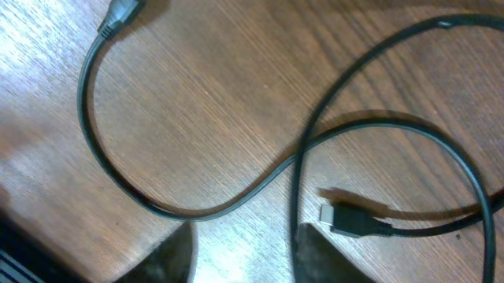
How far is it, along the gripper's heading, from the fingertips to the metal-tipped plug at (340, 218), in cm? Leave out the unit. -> 7.4
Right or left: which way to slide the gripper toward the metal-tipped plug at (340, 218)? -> right
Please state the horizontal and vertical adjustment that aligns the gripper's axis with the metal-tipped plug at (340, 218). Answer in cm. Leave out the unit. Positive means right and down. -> 6.6, 5.7
